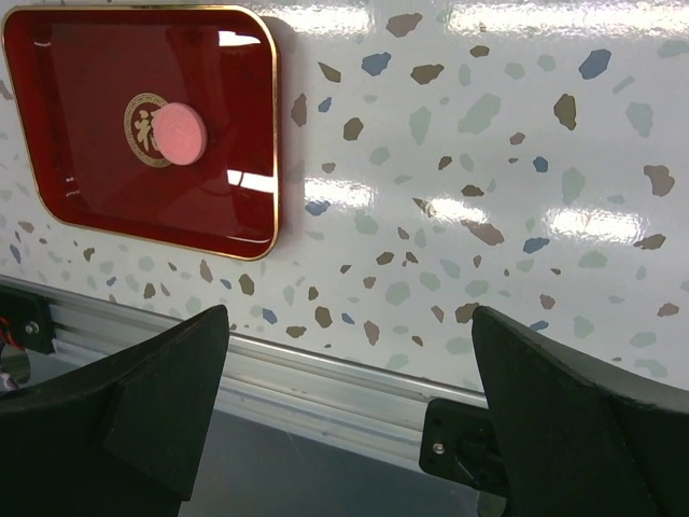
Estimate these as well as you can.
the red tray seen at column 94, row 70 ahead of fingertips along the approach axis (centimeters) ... 24
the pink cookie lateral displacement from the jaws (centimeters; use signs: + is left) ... 13
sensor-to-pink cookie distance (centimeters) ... 31
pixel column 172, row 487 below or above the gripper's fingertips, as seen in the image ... below
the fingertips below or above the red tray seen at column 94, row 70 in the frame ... below
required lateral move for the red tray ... left
